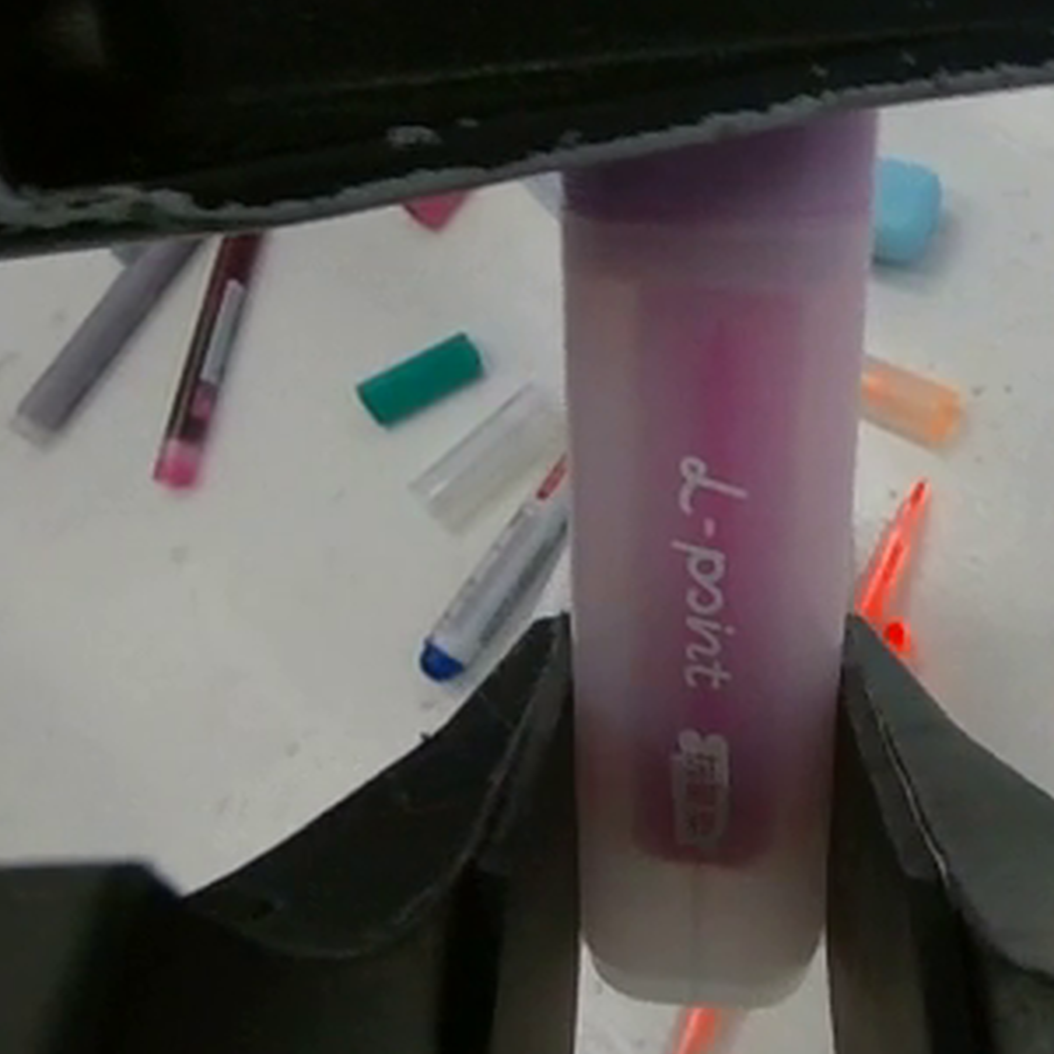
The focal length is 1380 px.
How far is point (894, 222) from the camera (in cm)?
32.1
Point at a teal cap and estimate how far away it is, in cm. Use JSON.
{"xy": [418, 379], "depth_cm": 35.0}
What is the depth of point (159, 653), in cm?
34.7
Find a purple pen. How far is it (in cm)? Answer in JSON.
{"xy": [695, 442], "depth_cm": 10.8}
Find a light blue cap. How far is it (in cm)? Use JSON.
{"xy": [905, 211], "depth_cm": 32.1}
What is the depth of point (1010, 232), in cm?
32.8
